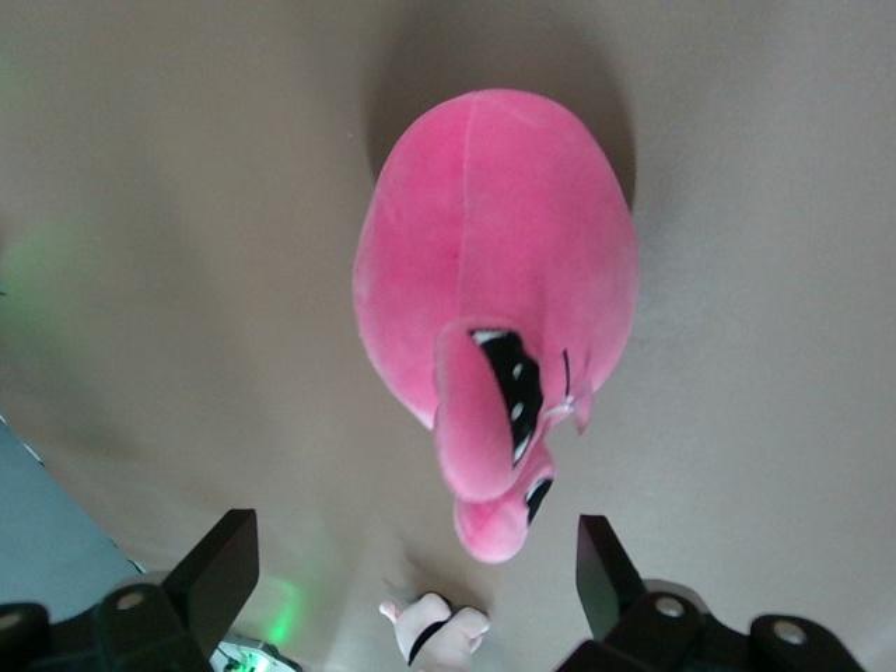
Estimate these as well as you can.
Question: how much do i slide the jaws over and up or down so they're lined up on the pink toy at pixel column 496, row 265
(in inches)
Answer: 1.1 right and 3.4 up

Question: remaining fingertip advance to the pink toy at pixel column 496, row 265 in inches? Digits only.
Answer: 2.0

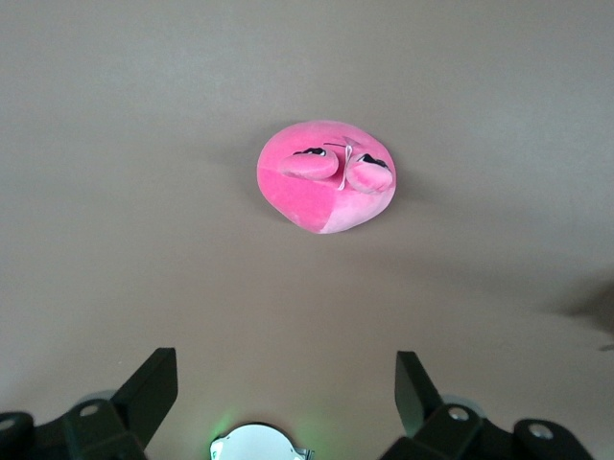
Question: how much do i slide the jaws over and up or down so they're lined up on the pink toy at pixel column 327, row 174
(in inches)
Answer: 1.1 right and 4.1 up

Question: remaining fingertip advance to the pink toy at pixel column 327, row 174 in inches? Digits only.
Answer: 9.6

